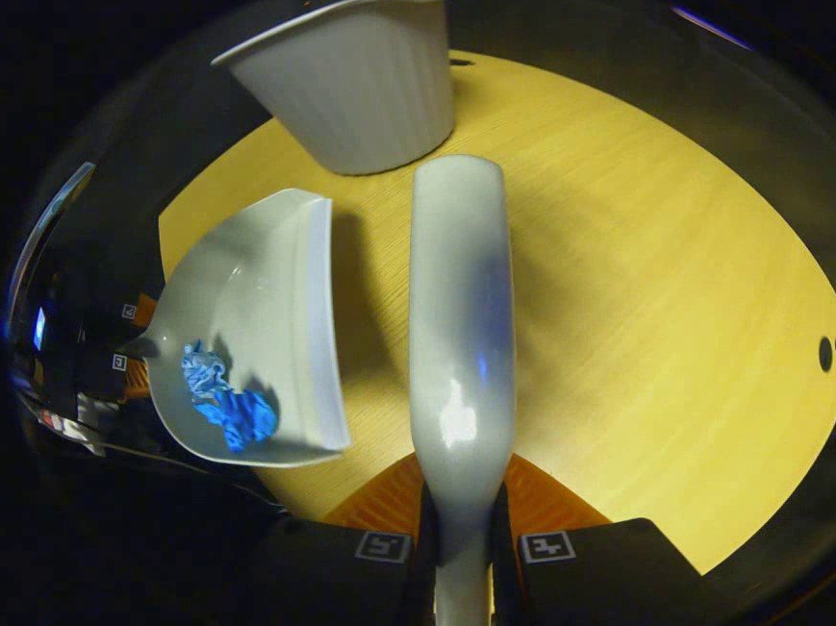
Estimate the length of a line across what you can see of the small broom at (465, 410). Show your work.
Actual size ≈ 3.4 cm
Edges: (410, 410), (515, 410)
Size in the image = 515 − 410 = 105 px
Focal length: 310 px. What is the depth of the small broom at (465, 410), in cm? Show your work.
Depth = focal length × actual size ÷ size in the image = 310 × 3.4 ÷ 105 = 10.0 cm
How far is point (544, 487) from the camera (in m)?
0.103
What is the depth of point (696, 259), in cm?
21.6
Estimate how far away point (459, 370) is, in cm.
9.2
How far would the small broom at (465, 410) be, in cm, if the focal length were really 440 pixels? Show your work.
Depth = focal length × actual size ÷ size in the image = 440 × 3.4 ÷ 105 = 14.2 cm
